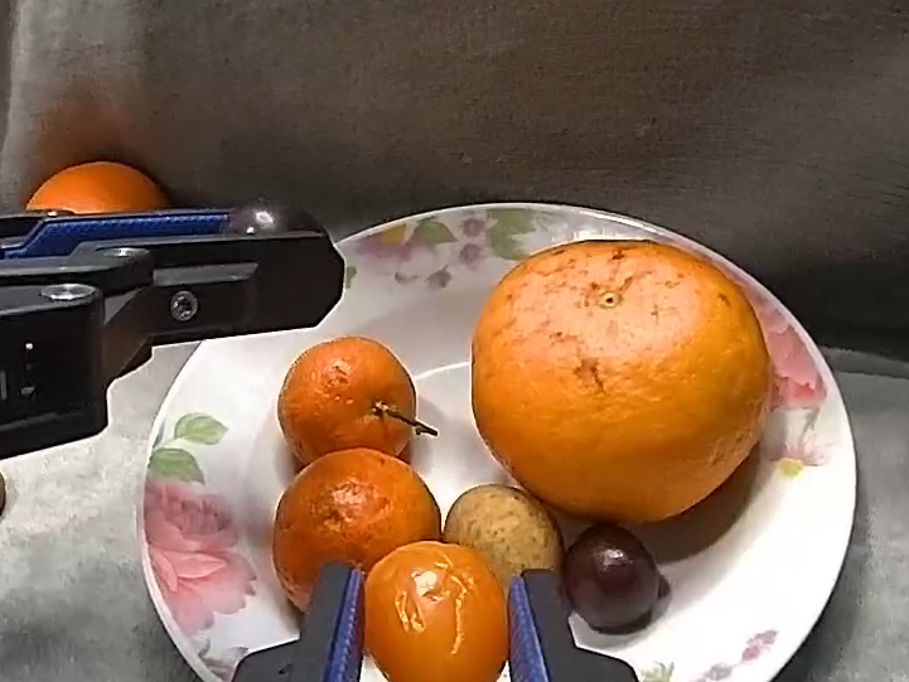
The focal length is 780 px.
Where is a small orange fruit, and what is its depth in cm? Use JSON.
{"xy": [435, 624], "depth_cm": 11.7}
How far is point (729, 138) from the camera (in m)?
0.193
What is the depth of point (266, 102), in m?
0.228
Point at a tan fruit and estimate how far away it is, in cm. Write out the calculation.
Location: (501, 530)
Edges: (462, 494), (546, 570)
Apparent size = √((546 - 462)² + (570 - 494)²) = 113 px
True size ≈ 2.6 cm
Distance = focal length · true size / apparent size = 780 · 2.6 / 113 = 17.9 cm
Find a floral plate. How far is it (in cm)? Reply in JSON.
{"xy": [170, 482], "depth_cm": 19.3}
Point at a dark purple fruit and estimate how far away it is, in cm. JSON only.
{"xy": [269, 217], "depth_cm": 15.1}
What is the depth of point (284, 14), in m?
0.201
